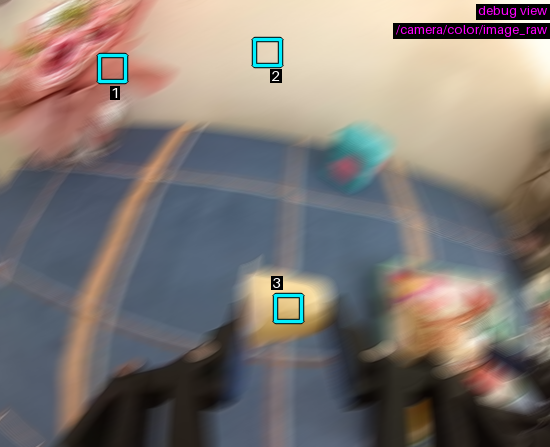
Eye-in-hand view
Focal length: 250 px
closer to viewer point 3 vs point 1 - Point 3
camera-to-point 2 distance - 37.4 cm
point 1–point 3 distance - 35.3 cm
